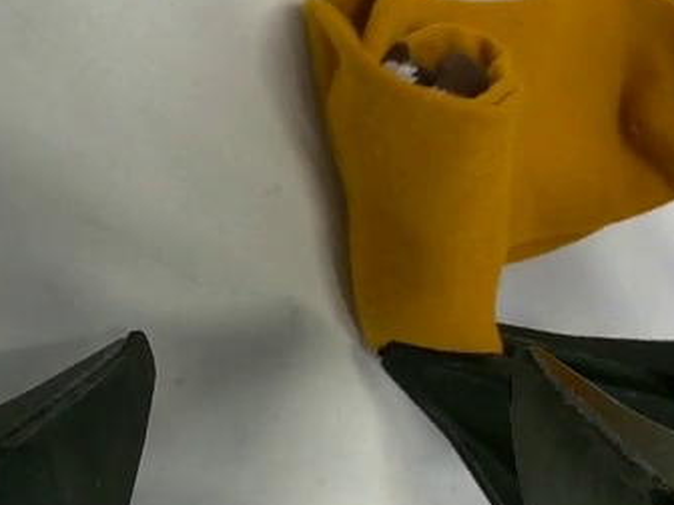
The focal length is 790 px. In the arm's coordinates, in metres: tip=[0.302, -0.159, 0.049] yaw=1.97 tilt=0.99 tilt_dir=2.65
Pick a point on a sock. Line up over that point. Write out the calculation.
Sock: at (600, 121)
Where the gripper would land: (200, 310)
Offset right in the picture: about 0.155 m
Offset up in the picture: about 0.028 m
Picture right, in the arm's axes = (cos(yaw), sin(yaw)) = (cos(1.97), sin(1.97)) = (-0.389, 0.921)
Picture up, in the arm's axes = (-sin(yaw), cos(yaw)) = (-0.921, -0.389)
Move = offset right * picture right + offset up * picture up = 0.155 * (-0.389, 0.921) + 0.028 * (-0.921, -0.389) = (-0.086, 0.132) m
New position = tip + move = (0.302, -0.159) + (-0.086, 0.132) = (0.216, -0.027) m
Distance to move = sqrt((-0.086)^2 + 0.132^2) = 0.158 m
Lined up to begin with (within 0.02 m)? 0.158 >= 0.02, so no
